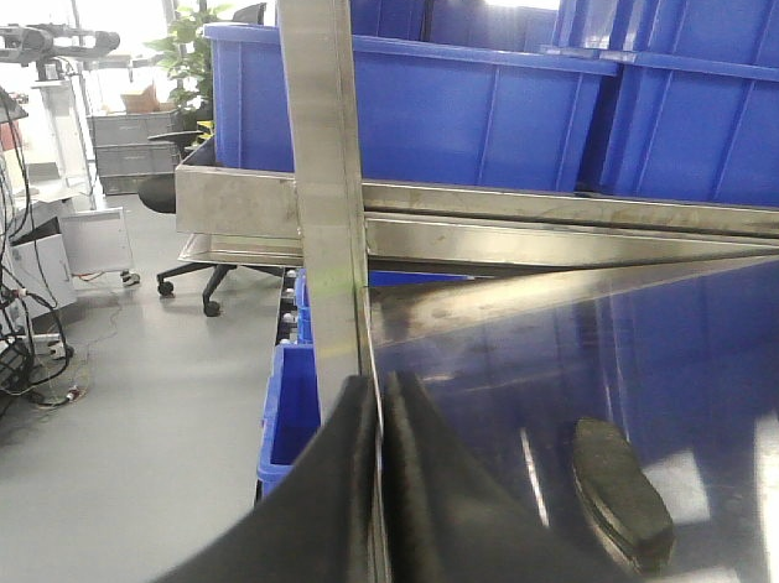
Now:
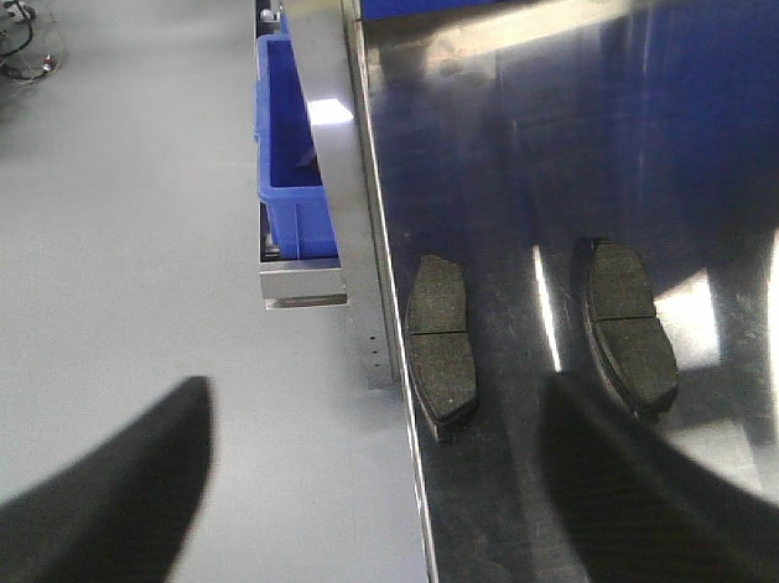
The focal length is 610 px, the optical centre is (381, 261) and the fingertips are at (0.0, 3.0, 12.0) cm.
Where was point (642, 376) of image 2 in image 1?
[633, 519]
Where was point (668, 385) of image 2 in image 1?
[660, 525]
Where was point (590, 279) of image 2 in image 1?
[574, 448]
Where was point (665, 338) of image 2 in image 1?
[652, 488]
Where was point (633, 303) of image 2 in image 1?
[616, 462]
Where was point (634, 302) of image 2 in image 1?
[617, 461]
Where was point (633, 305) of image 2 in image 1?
[616, 462]
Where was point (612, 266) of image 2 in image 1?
[592, 435]
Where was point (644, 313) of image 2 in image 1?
[628, 469]
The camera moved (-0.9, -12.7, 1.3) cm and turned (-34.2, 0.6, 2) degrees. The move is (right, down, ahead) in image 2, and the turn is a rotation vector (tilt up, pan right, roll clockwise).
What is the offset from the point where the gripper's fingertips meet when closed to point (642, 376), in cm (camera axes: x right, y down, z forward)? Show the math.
Match in image 1: (633, 519)
Lens distortion: small
Without the rotation = (633, 519) rotated by (34.2, -0.6, -2) degrees = (613, 131)
Disparity in y = 131 - 376 = -245 px
Pixels from centre = 131 - 261 = -130 px
Depth = (focal length × move down - pixels from centre × move ahead) / disparity = (610 × (-12.7) - (-130) × 1.3) / (-245) = (-7747 - (-169)) / (-245) = -7578 / (-245) = 30.9 cm
Right of the camera = (x - centre x) × depth / focal length = (642 - 381) × 30.9 / 610 = 13.2 cm
Down from the camera = (y - centre y) × depth / focal length = (376 - 261) × 30.9 / 610 = 5.8 cm
Offset = (right, down, depth) - fingertips = (13.2, 5.8, 30.9) - (0.0, 3.0, 12.0) = (13.2, 2.8, 18.9) cm
If I closed now, would that point be between the fingertips? no
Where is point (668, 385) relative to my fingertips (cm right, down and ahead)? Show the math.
Match in image 1: (660, 525)
Lens distortion: small
Without the rotation = (660, 525) rotated by (34.2, -0.6, -2) degrees = (638, 135)
Disparity in y = 135 - 385 = -250 px
Pixels from centre = 135 - 261 = -126 px
Depth = (focal length × move down - pixels from centre × move ahead) / disparity = (610 × (-12.7) - (-126) × 1.3) / (-250) = (-7747 - (-163.8)) / (-250) = -7583.2 / (-250) = 30.3 cm
Right of the camera = (x - centre x) × depth / focal length = (668 - 381) × 30.3 / 610 = 14.3 cm
Down from the camera = (y - centre y) × depth / focal length = (385 - 261) × 30.3 / 610 = 6.2 cm
Offset = (right, down, depth) - fingertips = (14.3, 6.2, 30.3) - (0.0, 3.0, 12.0) = (14.3, 3.2, 18.3) cm
If I closed now, would that point be between the fingertips? no
